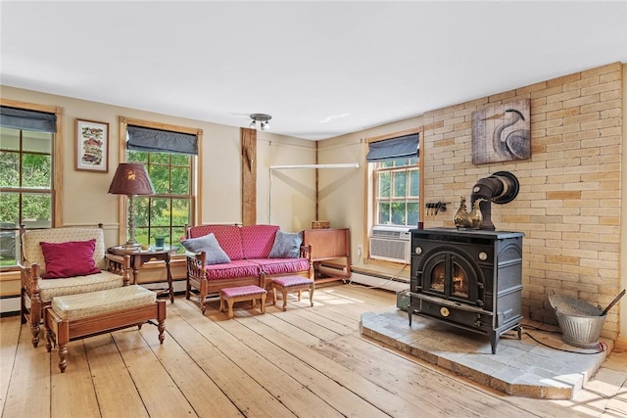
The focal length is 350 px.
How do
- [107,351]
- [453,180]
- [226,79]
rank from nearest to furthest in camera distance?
[107,351]
[226,79]
[453,180]

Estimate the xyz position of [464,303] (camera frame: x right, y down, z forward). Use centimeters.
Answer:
(122, 76, 286)

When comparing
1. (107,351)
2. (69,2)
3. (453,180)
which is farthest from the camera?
(453,180)

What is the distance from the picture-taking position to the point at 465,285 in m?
2.91

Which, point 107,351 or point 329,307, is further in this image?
point 329,307

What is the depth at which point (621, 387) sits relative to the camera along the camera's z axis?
2.35 m

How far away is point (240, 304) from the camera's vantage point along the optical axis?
14.2 ft

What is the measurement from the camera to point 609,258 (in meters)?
2.98

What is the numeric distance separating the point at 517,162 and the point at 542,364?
77.7 inches

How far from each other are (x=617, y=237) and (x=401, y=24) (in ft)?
8.19

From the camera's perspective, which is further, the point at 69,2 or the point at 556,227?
the point at 556,227

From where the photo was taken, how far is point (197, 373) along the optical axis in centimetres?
252

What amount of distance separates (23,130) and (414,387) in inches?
180

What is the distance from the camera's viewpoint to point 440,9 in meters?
2.20

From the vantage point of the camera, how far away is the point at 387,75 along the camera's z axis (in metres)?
3.30

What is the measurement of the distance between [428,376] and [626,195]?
7.34ft

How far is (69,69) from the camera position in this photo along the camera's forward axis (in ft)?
10.6

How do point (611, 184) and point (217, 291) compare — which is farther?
point (217, 291)

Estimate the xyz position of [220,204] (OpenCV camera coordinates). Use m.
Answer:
(-1.35, -0.07, 5.16)

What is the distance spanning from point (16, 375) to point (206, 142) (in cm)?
337

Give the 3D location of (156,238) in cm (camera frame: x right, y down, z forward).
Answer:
(-189, 35, 426)

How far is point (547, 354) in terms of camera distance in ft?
8.77

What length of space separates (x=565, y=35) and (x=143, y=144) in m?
4.45
